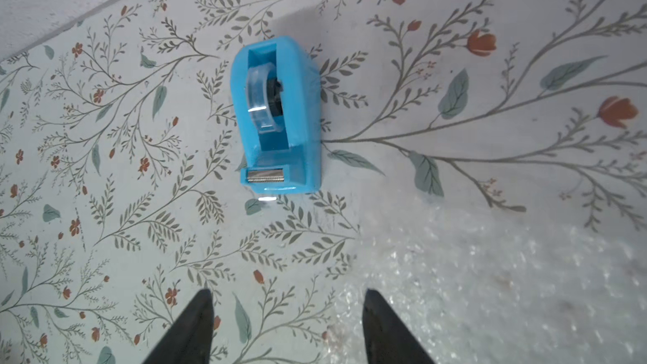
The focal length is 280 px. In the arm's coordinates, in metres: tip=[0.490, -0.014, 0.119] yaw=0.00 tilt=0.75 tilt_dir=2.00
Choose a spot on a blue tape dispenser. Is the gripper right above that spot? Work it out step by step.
Blue tape dispenser: pixel (275, 86)
Going straight down, the gripper lands at: (344, 260)
Error right in the picture ≈ -0.033 m
Error up in the picture ≈ 0.105 m
Picture right, in the arm's axes = (cos(yaw), sin(yaw)) = (cos(0.00), sin(0.00)) = (1.000, 0.000)
Picture up, in the arm's axes = (-sin(yaw), cos(yaw)) = (0.000, 1.000)
Move = error right × picture right + error up × picture up = -0.033 × (1.000, 0.000) + 0.105 × (0.000, 1.000) = (-0.033, 0.105) m
Goal = tip + move = (0.490, -0.014) + (-0.033, 0.105) = (0.457, 0.091) m
Distance to move = √((-0.033)² + 0.105²) = 0.110 m
Lined up (within 0.02 m)? 0.110 ≥ 0.02, so no
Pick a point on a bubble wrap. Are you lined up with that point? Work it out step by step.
Bubble wrap: pixel (550, 313)
Going straight down, the gripper lands at: (344, 260)
Error right in the picture ≈ 0.108 m
Error up in the picture ≈ -0.018 m
Picture right, in the arm's axes = (cos(yaw), sin(yaw)) = (cos(0.00), sin(0.00)) = (1.000, 0.000)
Picture up, in the arm's axes = (-sin(yaw), cos(yaw)) = (0.000, 1.000)
Move = error right × picture right + error up × picture up = 0.108 × (1.000, 0.000) + (-0.018) × (0.000, 1.000) = (0.108, -0.018) m
Goal = tip + move = (0.490, -0.014) + (0.108, -0.018) = (0.598, -0.032) m
Distance to move = √(0.108² + (-0.018)²) = 0.109 m
Lined up (within 0.02 m)? 0.109 ≥ 0.02, so no
